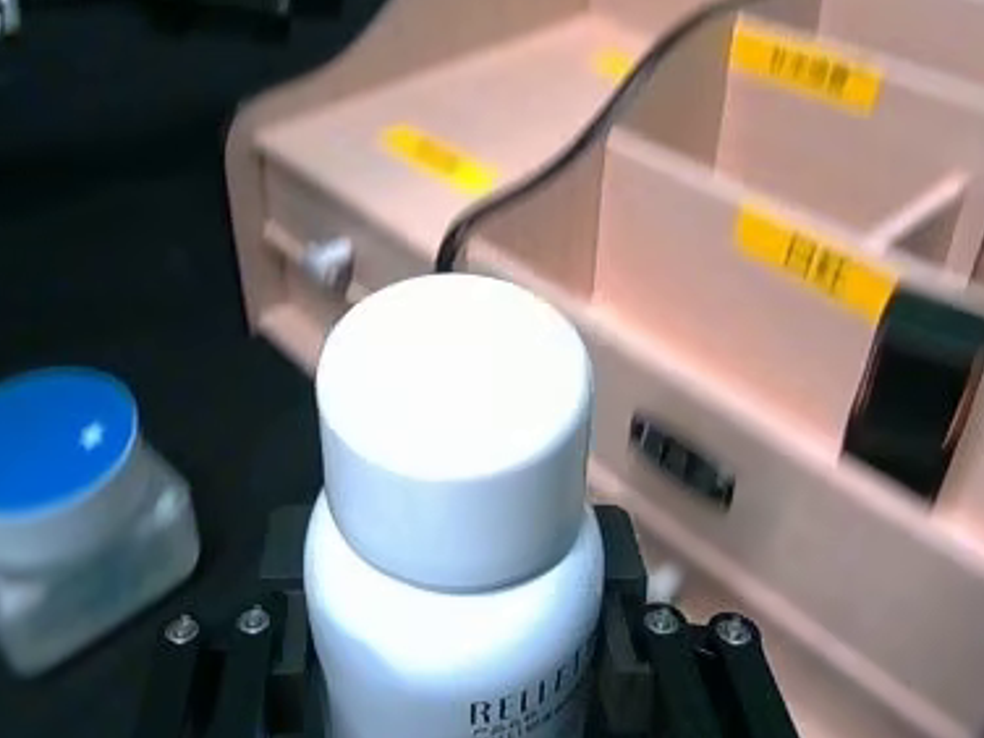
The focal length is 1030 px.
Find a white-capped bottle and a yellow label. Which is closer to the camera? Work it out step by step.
White-capped bottle: at (451, 548), depth ≈ 11.8 cm
Yellow label: at (812, 69), depth ≈ 31.1 cm
Compare the depths: 11.8 < 31.1
Closer: white-capped bottle
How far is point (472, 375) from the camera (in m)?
0.12
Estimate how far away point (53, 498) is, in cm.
26.2
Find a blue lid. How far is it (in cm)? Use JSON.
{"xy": [45, 435], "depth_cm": 27.9}
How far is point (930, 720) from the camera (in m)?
0.21
